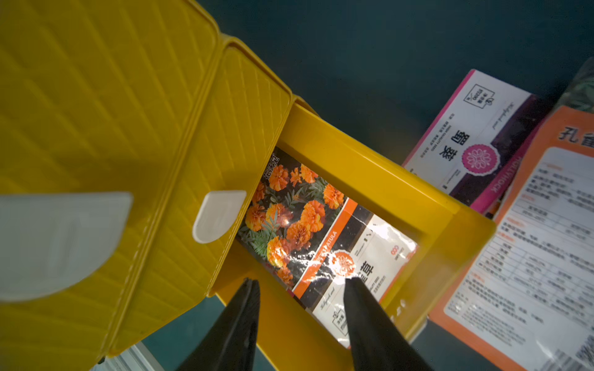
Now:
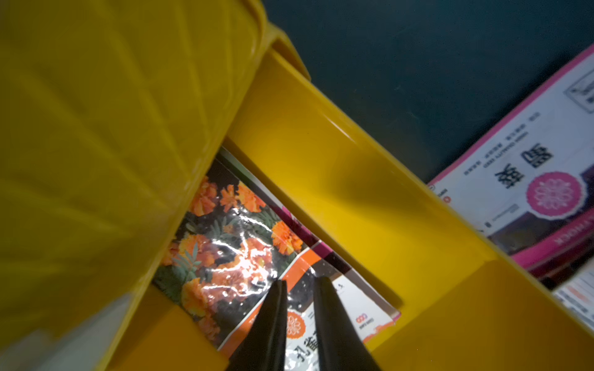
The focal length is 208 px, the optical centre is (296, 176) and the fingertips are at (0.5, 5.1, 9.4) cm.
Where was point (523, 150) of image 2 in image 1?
[451, 136]
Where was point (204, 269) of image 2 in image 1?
[281, 229]
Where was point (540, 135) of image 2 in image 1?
[458, 125]
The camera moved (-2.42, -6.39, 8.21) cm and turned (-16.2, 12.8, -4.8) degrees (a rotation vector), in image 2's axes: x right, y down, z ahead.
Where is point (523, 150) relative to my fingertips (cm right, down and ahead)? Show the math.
Match in image 1: (451, 136)
Lens distortion: small
Without the rotation = (451, 136) rotated by (16.2, -12.8, 4.8) degrees = (402, 91)
Disparity in x = 402 - 523 = -121 px
Pixels from centre = 402 - 296 = 106 px
Depth = (focal length * move right - pixels from centre * move ahead) / disparity = (208 * (-2.42) - 106 * 8.21) / (-121) = (-503.36 - 870.26) / (-121) = -1373.62 / (-121) = 11.4 cm
Right of the camera = (x - centre x) * depth / focal length = (523 - 296) * 11.4 / 208 = 12.4 cm
Down from the camera = (y - centre y) * depth / focal length = (150 - 176) * 11.4 / 208 = -1.4 cm
From the fingertips = (right, down, depth) - fingertips = (12.4, -1.4, 11.4) - (0.5, 5.1, 9.4) = (11.9, -6.5, 2.0) cm
Between the fingers? no
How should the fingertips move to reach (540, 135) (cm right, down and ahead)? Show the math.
Match in image 1: (458, 125)
Lens distortion: small
Without the rotation = (458, 125) rotated by (16.2, -12.8, 4.8) degrees = (411, 81)
Disparity in x = 411 - 540 = -129 px
Pixels from centre = 411 - 296 = 115 px
Depth = (focal length * move right - pixels from centre * move ahead) / disparity = (208 * (-2.42) - 115 * 8.21) / (-129) = (-503.36 - 944.15) / (-129) = -1447.51 / (-129) = 11.2 cm
Right of the camera ≈ 13.1 cm
Down from the camera ≈ -2.0 cm
From the fingertips = (right, down, depth) - fingertips = (13.1, -2.0, 11.2) - (0.5, 5.1, 9.4) = (12.6, -7.1, 1.8) cm
Between the fingers? no
